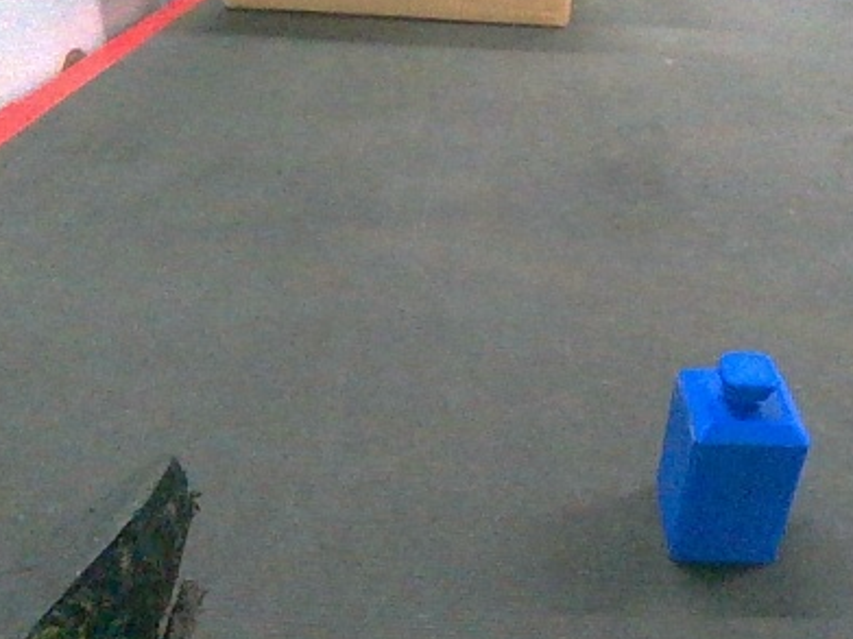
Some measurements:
A grasp on the blue container at (736, 439) requires a jaw opening of about 0.054m.
The camera sees the blue container at (736, 439) at a depth of 0.334m.
